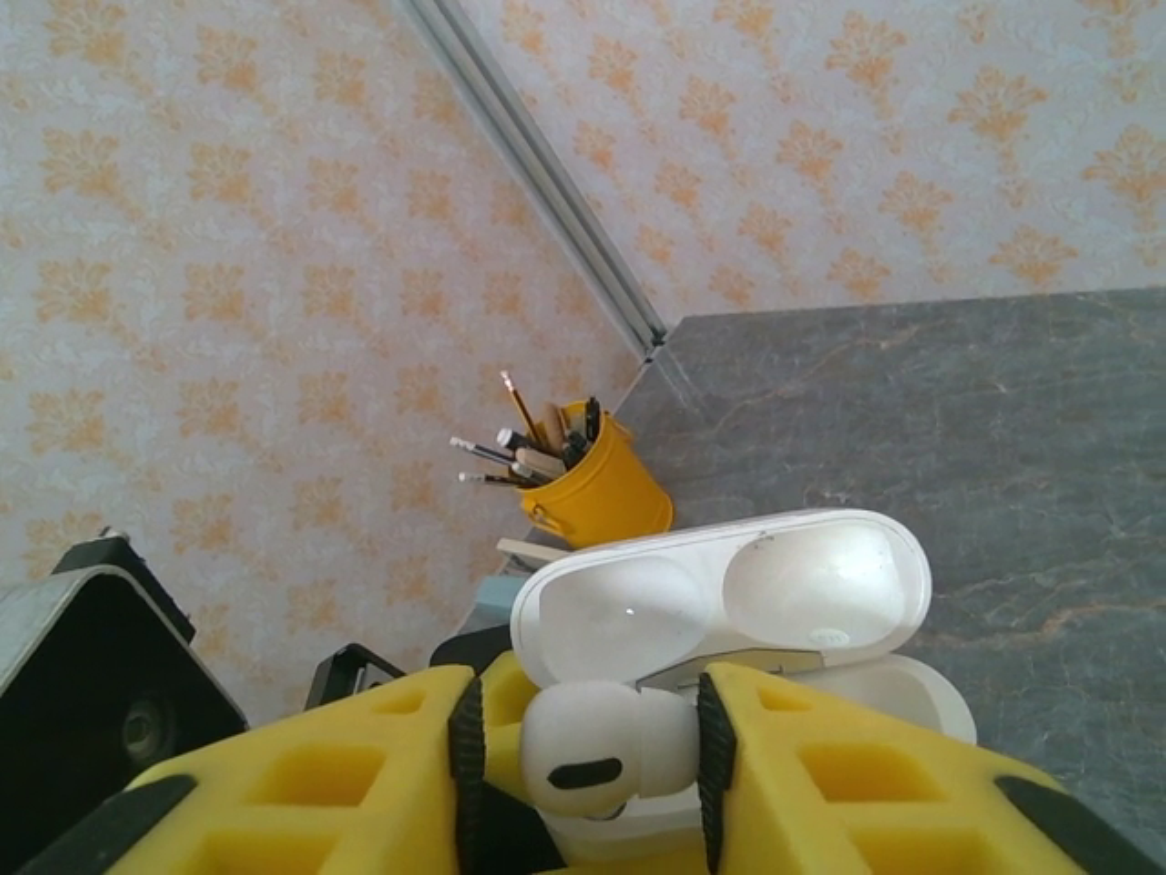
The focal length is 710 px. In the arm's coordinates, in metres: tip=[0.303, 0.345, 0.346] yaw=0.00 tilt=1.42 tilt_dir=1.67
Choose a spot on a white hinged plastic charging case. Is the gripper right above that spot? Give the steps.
White hinged plastic charging case: pixel (726, 602)
Spot straight below the gripper: (593, 699)
Offset right in the image: about 0.018 m
Offset up in the image: about 0.014 m
Image right, in the arm's axes = (cos(yaw), sin(yaw)) = (cos(0.00), sin(0.00)) = (1.000, 0.000)
Image up, in the arm's axes = (-sin(yaw), cos(yaw)) = (0.000, 1.000)
Move = offset right * image right + offset up * image up = 0.018 * (1.000, 0.000) + 0.014 * (0.000, 1.000) = (0.018, 0.014) m
Target = tip + move = (0.303, 0.345) + (0.018, 0.014) = (0.321, 0.359) m
Distance to move = sqrt(0.018^2 + 0.014^2) = 0.023 m
Lined up (within 0.02 m)? 0.023 >= 0.02, so no
